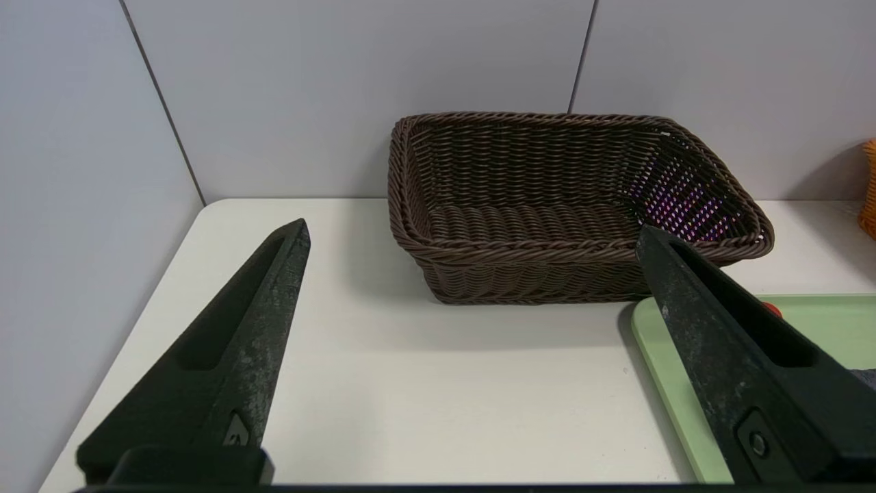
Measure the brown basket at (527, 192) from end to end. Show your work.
Real size: about 29.4 cm
Opposite edges: (389, 208), (758, 208)
Size in the image = 758 - 389 = 369 px
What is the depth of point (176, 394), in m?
0.07
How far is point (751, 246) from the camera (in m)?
0.32
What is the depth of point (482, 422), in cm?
31.9
